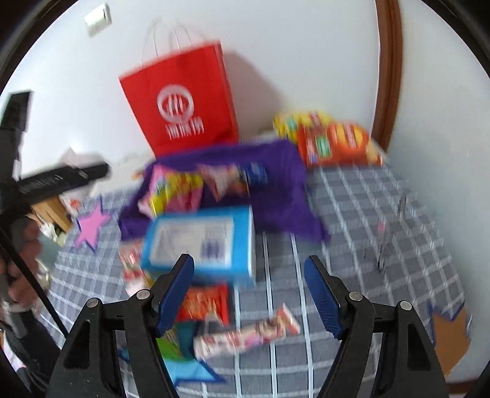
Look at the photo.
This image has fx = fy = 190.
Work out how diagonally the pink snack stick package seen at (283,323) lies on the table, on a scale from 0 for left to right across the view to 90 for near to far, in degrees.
23°
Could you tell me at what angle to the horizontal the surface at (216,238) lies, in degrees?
3°
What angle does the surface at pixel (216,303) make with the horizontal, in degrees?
20°
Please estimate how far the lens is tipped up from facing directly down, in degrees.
44°
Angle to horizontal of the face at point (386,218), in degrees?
0°
